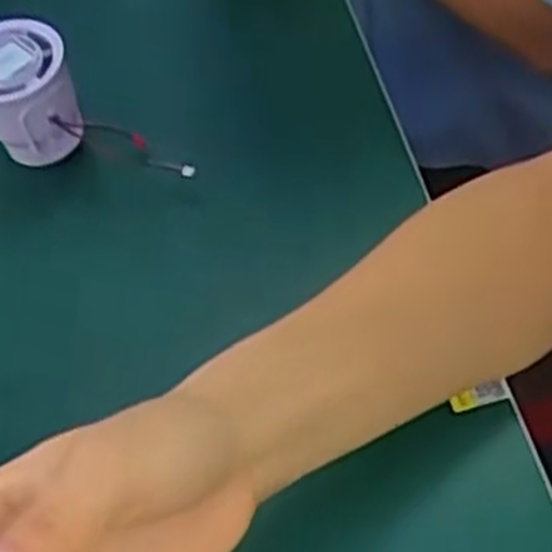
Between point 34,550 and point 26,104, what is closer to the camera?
point 34,550

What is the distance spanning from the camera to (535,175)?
405 millimetres

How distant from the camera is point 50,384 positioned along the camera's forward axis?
1.619ft

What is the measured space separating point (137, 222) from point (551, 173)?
21.7 centimetres

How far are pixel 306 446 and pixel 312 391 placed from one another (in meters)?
0.021

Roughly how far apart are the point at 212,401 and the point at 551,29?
32.3cm

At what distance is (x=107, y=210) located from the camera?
19.88 inches

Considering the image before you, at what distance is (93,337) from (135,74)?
238 millimetres

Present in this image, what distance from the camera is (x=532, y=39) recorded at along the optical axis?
535 mm

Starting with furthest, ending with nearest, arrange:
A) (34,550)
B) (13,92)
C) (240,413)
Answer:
(13,92) > (240,413) > (34,550)

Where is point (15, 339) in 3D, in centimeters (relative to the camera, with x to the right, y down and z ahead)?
(-13.1, 3.2, 49.1)

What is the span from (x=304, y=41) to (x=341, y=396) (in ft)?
1.161

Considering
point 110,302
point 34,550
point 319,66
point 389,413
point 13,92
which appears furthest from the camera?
point 319,66

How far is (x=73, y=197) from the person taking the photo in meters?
0.497

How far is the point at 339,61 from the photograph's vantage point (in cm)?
63.1

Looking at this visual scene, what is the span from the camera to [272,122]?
680 mm

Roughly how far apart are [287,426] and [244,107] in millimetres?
397

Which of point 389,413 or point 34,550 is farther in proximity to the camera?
point 389,413

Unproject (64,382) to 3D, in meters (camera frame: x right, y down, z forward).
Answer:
(-0.108, 0.055, 0.498)

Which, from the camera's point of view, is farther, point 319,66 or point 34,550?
point 319,66

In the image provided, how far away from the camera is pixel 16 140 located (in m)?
0.482

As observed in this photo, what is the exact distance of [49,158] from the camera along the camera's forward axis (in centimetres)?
48.8

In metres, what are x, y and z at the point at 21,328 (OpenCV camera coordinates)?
(-0.129, 0.027, 0.494)
